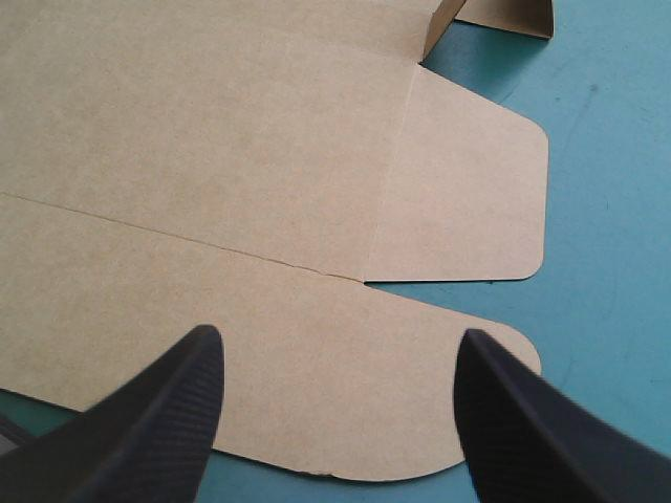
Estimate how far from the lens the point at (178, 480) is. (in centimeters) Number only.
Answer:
9.3
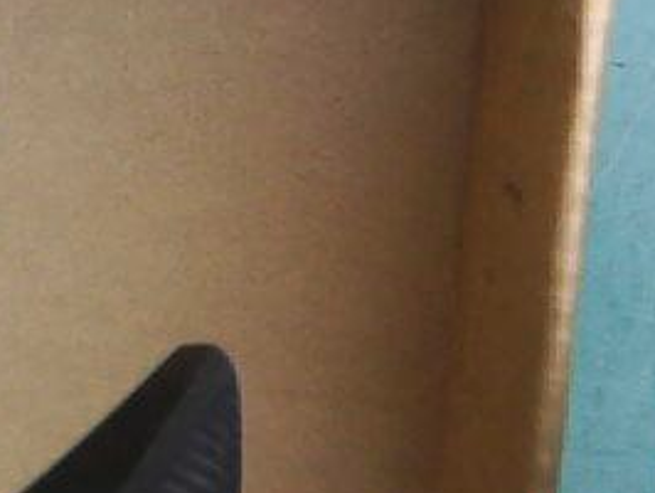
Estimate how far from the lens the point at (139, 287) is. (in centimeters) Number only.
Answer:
24.1
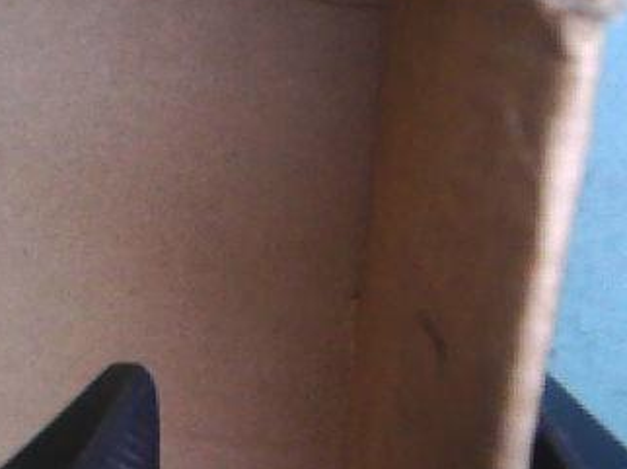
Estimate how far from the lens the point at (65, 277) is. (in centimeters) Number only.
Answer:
19.1
